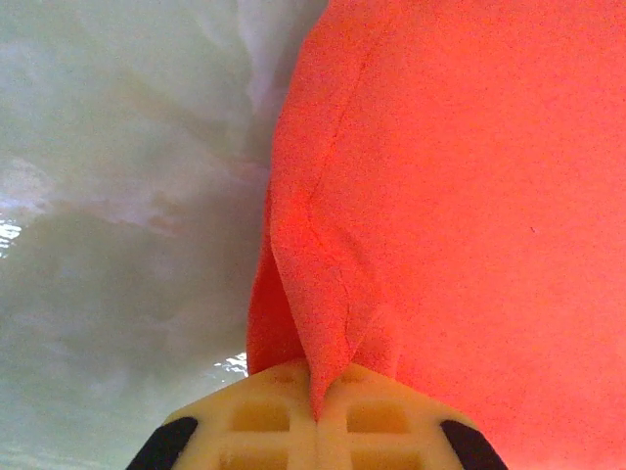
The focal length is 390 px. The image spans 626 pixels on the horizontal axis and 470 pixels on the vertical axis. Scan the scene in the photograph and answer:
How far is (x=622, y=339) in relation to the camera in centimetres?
14.1

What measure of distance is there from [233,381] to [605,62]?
0.136m

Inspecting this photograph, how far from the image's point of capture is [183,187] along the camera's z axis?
0.084m

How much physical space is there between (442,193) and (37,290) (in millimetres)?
98

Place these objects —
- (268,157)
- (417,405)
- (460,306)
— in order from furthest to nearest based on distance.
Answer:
(460,306) → (268,157) → (417,405)

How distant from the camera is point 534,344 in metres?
0.129

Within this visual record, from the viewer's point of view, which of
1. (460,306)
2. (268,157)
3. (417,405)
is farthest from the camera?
(460,306)

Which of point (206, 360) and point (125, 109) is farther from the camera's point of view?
point (206, 360)

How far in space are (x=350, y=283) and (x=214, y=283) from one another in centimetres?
3.4

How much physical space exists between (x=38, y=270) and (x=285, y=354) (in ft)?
0.181

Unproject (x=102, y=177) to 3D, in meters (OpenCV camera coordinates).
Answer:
(-0.043, -0.012, 0.078)

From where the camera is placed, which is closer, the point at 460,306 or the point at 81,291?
the point at 81,291

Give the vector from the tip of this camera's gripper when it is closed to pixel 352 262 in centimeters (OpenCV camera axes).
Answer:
(0.9, -2.3, 0.4)

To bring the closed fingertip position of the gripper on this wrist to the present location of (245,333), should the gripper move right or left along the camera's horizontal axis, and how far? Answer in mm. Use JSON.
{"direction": "left", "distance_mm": 19}

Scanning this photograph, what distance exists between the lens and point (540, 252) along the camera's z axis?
0.120 meters

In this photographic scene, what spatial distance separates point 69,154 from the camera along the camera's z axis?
7.4 centimetres

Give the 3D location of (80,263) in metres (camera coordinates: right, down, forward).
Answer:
(-0.049, 0.006, 0.081)

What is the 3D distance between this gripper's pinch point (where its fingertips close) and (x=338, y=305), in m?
0.017

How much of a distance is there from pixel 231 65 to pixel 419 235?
0.208ft

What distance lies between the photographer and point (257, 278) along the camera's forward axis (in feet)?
0.285

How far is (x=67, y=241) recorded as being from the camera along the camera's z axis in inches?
3.09

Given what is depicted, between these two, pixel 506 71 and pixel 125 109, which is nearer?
pixel 125 109

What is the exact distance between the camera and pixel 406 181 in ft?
0.326

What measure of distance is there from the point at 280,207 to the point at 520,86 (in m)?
0.073

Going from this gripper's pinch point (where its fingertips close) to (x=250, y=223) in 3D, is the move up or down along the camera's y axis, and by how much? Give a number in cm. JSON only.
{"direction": "up", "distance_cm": 3.2}

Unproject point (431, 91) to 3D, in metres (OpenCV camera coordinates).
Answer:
(0.029, -0.035, 0.095)

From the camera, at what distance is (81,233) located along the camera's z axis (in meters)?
0.079
